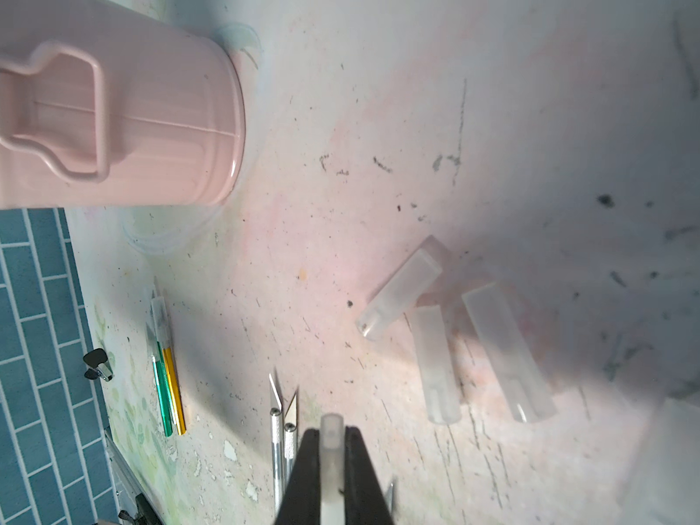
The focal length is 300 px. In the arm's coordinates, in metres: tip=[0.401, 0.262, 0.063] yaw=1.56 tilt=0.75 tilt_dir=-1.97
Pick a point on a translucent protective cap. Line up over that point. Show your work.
Translucent protective cap: at (331, 437)
Spot straight below the gripper: (399, 376)
Offset right in the image ≈ 0.006 m (measured in the arm's xy plane; from this camera angle, the point appears left of the landing spot)
Offset up in the image ≈ 0.007 m (measured in the arm's xy plane; from this camera angle, the point appears below the landing spot)
Image right, in the arm's axes = (cos(yaw), sin(yaw)) = (cos(1.56), sin(1.56)) = (0.011, 1.000)
Image up, in the arm's axes = (-sin(yaw), cos(yaw)) = (-1.000, 0.011)
Move = offset right * image right + offset up * image up = 0.006 * (0.011, 1.000) + 0.007 * (-1.000, 0.011) = (-0.007, 0.006) m
Goal = tip + move = (0.401, 0.262) + (-0.007, 0.006) = (0.394, 0.268) m
Distance to move = sqrt((-0.007)^2 + 0.006^2) = 0.009 m
Lined up already (within 0.02 m)? 0.009 < 0.02, so yes
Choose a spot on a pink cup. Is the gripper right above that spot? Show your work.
Pink cup: at (83, 113)
Spot straight below the gripper: (399, 376)
Offset right in the image ≈ -0.095 m
Offset up in the image ≈ 0.101 m
Image right, in the arm's axes = (cos(yaw), sin(yaw)) = (cos(1.56), sin(1.56)) = (0.011, 1.000)
Image up, in the arm's axes = (-sin(yaw), cos(yaw)) = (-1.000, 0.011)
Move = offset right * image right + offset up * image up = -0.095 * (0.011, 1.000) + 0.101 * (-1.000, 0.011) = (-0.102, -0.094) m
Goal = tip + move = (0.401, 0.262) + (-0.102, -0.094) = (0.299, 0.168) m
Distance to move = sqrt((-0.102)^2 + (-0.094)^2) = 0.139 m
Lined up (within 0.02 m)? 0.139 >= 0.02, so no
